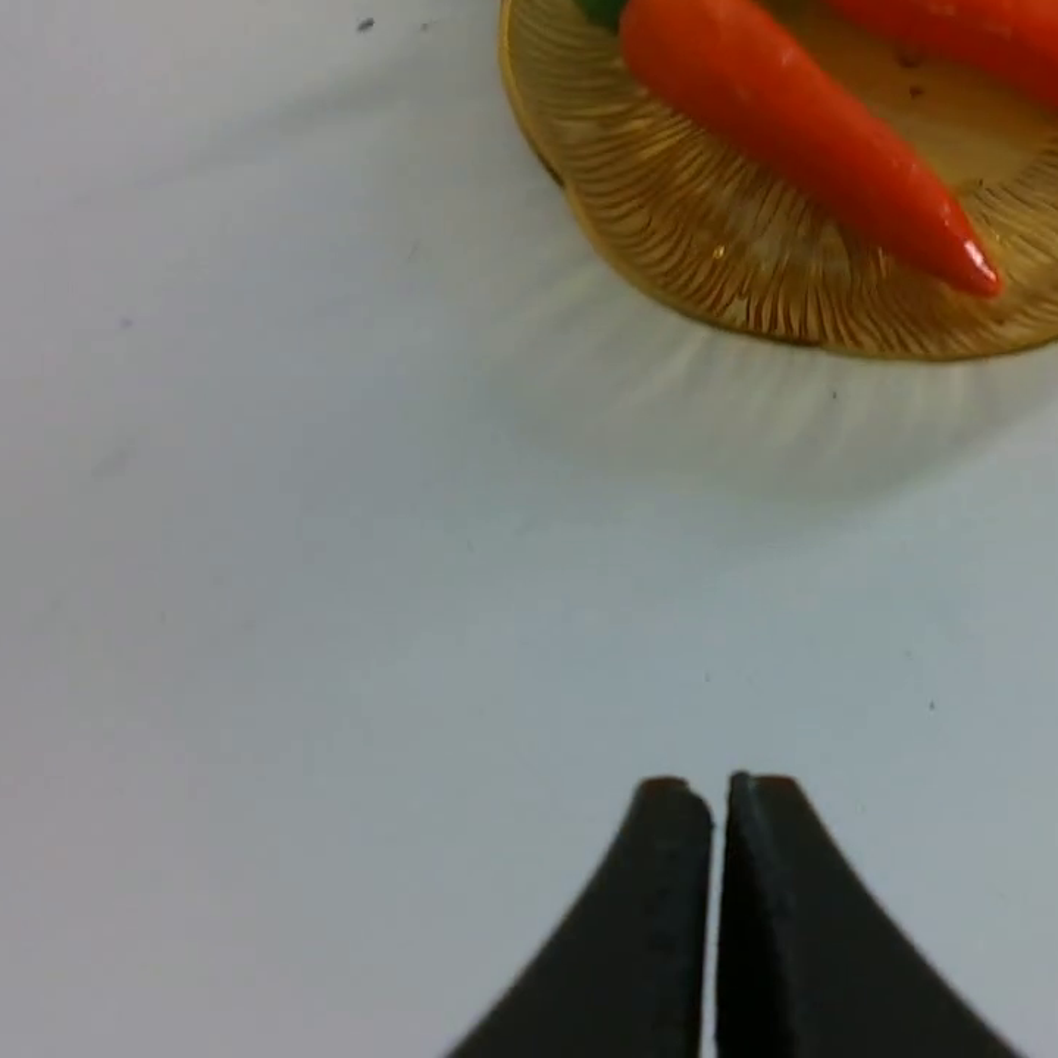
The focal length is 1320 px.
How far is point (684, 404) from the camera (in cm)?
40.6
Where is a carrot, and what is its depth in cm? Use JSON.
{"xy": [720, 63], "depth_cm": 39.6}
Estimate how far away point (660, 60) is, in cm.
40.6
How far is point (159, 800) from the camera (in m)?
0.39
